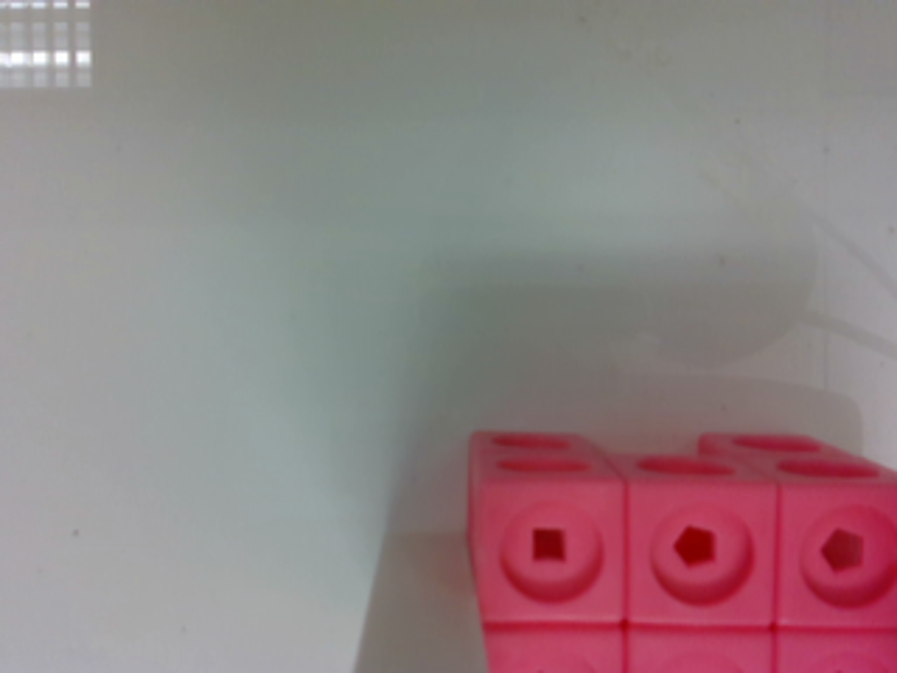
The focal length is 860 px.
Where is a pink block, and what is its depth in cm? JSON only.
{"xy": [702, 511], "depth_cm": 11.2}
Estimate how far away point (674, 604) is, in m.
0.112
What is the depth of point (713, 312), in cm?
15.0
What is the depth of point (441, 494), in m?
0.150
